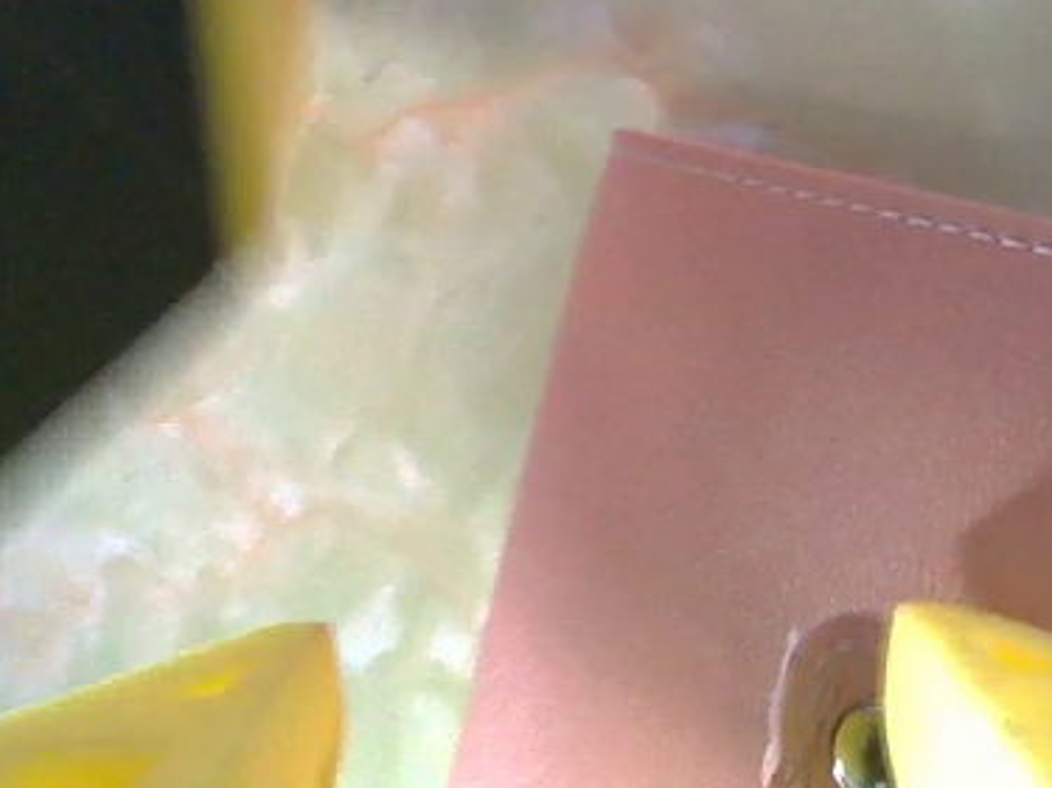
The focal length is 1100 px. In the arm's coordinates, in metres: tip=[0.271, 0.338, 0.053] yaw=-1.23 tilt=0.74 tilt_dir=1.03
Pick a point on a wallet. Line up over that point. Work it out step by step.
Wallet: pixel (921, 405)
Going straight down, the gripper lands at: (729, 606)
Offset right in the image ~ 0.021 m
Offset up in the image ~ 0.021 m
Image right, in the arm's axes = (cos(yaw), sin(yaw)) = (cos(-1.23), sin(-1.23)) = (0.334, -0.942)
Image up, in the arm's axes = (-sin(yaw), cos(yaw)) = (0.942, 0.334)
Move = offset right * image right + offset up * image up = 0.021 * (0.334, -0.942) + 0.021 * (0.942, 0.334) = (0.027, -0.013) m
Target = tip + move = (0.271, 0.338) + (0.027, -0.013) = (0.298, 0.325) m
Distance to move = sqrt(0.027**2 + (-0.013)**2) = 0.030 m
Lined up to begin with (within 0.02 m)? 0.030 >= 0.02, so no
